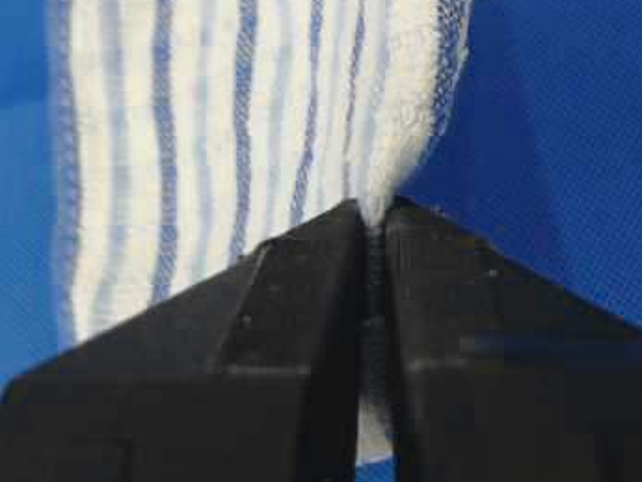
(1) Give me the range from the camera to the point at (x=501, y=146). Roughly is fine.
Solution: 26 cm
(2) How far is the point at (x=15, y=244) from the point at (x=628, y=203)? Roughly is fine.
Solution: 13 cm
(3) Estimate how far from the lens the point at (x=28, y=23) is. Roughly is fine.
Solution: 28 cm
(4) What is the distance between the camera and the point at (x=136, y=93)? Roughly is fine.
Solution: 25 cm
